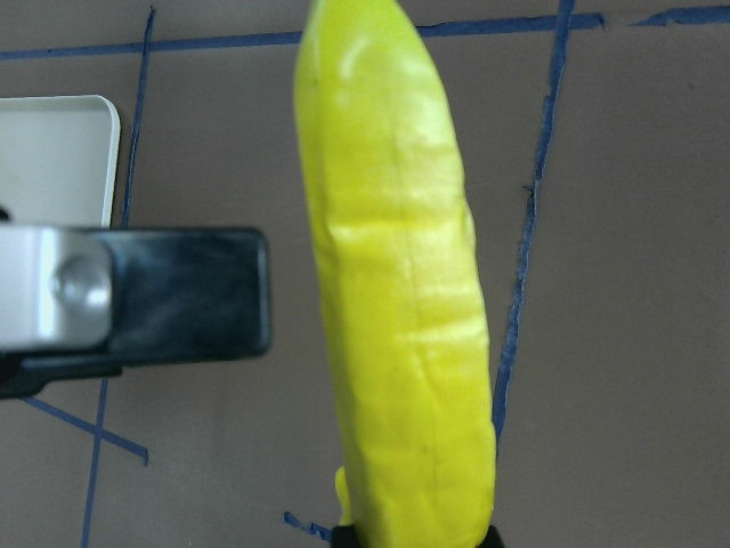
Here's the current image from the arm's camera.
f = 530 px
How far is point (x=676, y=79) located from point (x=176, y=493)? Measure in millimetres. Tell me briefly.
approx 523 mm
How far is point (x=461, y=217) located from point (x=209, y=249)? Measure in millimetres. Tell me briefly.
approx 52 mm
How far is point (x=525, y=489) located from point (x=684, y=74)? Measure in millimetres. Tell me briefly.
approx 279 mm
How far does the camera sit from point (x=704, y=199)? Measure in millimetres. Tell me briefly.
309 mm, roughly.
Work out whether point (x=525, y=489) or point (x=209, y=249) is the more distant one. Tell me briefly.
Probably point (x=525, y=489).
